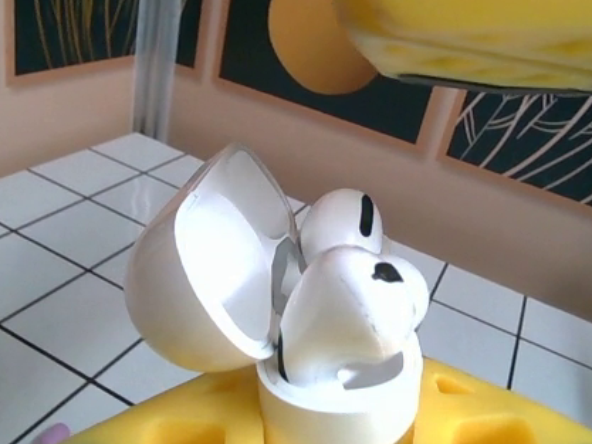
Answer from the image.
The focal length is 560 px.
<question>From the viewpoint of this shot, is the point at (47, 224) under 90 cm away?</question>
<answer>yes</answer>
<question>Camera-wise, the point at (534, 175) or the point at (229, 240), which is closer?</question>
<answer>the point at (229, 240)</answer>
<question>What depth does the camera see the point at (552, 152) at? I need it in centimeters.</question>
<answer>approx. 66.4 cm</answer>
